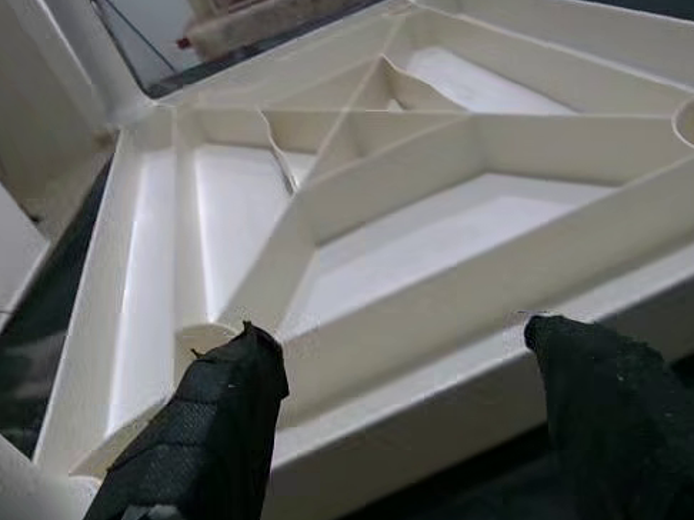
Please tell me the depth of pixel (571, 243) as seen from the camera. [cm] about 15.3 centimetres
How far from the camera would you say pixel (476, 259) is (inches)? about 5.9 inches
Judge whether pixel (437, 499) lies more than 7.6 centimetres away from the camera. yep
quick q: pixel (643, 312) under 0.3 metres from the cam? yep
